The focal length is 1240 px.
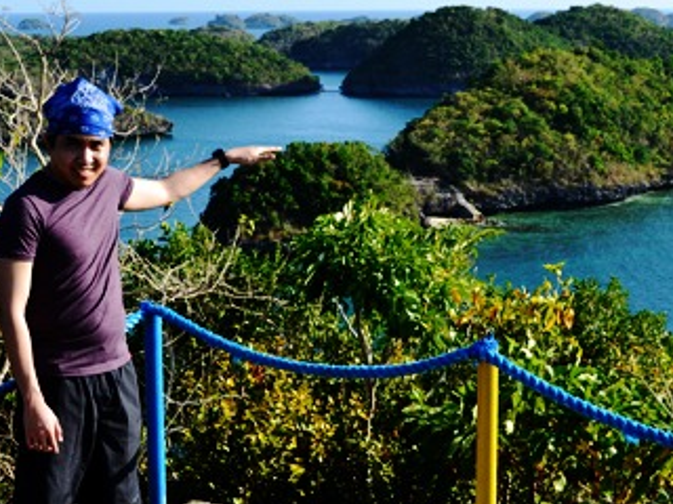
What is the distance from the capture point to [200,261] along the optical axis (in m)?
6.72

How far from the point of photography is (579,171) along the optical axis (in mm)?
70309

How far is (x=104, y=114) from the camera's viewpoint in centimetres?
368

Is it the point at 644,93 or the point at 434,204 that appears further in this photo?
the point at 644,93

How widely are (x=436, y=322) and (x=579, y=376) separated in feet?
4.11

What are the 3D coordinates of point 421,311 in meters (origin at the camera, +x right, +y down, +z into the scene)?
(0.39, 0.28, 5.68)

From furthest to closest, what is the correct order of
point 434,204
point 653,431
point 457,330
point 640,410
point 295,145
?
point 434,204, point 295,145, point 457,330, point 640,410, point 653,431

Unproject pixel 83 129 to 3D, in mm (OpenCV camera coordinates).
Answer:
(-745, -362, 3634)

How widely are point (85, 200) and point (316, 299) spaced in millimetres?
2370

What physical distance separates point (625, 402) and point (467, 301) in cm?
161

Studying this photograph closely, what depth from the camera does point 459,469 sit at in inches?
185

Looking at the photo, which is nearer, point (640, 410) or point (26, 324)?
point (26, 324)

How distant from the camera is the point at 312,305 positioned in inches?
237

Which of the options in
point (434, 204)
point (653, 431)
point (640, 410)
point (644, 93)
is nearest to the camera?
point (653, 431)

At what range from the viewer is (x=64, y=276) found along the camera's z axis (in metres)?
3.66

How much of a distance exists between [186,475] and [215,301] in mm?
1273

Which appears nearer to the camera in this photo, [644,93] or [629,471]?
[629,471]

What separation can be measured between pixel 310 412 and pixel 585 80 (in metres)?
72.4

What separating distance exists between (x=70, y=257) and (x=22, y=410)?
471mm

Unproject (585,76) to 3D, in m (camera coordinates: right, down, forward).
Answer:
(15.42, -10.86, 76.01)

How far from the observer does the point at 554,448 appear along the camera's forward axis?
4.53 meters

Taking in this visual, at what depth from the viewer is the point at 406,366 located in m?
3.90

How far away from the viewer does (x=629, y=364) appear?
5.97 m
